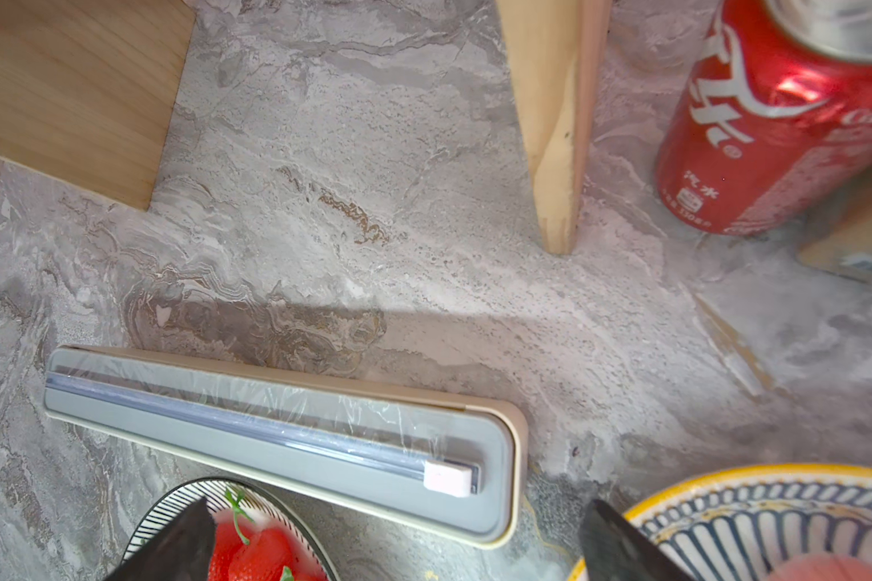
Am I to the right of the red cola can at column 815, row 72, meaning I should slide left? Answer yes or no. no
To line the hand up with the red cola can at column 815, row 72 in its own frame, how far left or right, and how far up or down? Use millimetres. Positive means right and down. [108, -94]
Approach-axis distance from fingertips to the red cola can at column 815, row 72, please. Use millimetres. 51
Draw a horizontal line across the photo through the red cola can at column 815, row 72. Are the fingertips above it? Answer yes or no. no
